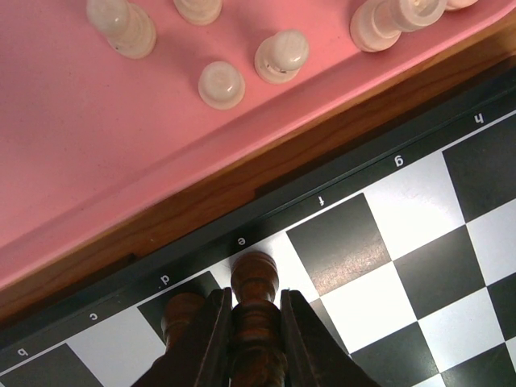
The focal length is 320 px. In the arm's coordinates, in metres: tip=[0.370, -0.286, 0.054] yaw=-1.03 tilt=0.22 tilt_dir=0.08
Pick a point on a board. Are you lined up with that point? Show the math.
Board: at (393, 237)
Where the gripper would land: (257, 308)
Error right in the image: about 0.054 m
Error up in the image: about 0.012 m
Image right, in the arm's axes = (cos(yaw), sin(yaw)) = (cos(-1.03), sin(-1.03)) = (0.515, -0.857)
Image up, in the arm's axes = (-sin(yaw), cos(yaw)) = (0.857, 0.515)
Move = error right * image right + error up * image up = 0.054 * (0.515, -0.857) + 0.012 * (0.857, 0.515) = (0.038, -0.040) m
Goal = tip + move = (0.370, -0.286) + (0.038, -0.040) = (0.408, -0.326) m
Length of the move = sqrt(0.038^2 + (-0.040)^2) = 0.055 m
Lined up (within 0.02 m)? 0.055 >= 0.02, so no
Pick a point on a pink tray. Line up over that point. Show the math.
Pink tray: at (106, 133)
Where the gripper would land: (257, 308)
Error right in the image: about -0.052 m
Error up in the image: about 0.051 m
Image right, in the arm's axes = (cos(yaw), sin(yaw)) = (cos(-1.03), sin(-1.03)) = (0.515, -0.857)
Image up, in the arm's axes = (-sin(yaw), cos(yaw)) = (0.857, 0.515)
Move = error right * image right + error up * image up = -0.052 * (0.515, -0.857) + 0.051 * (0.857, 0.515) = (0.017, 0.071) m
Goal = tip + move = (0.370, -0.286) + (0.017, 0.071) = (0.387, -0.215) m
Length of the move = sqrt(0.017^2 + 0.071^2) = 0.073 m
Already lined up (within 0.02 m)? 0.073 >= 0.02, so no
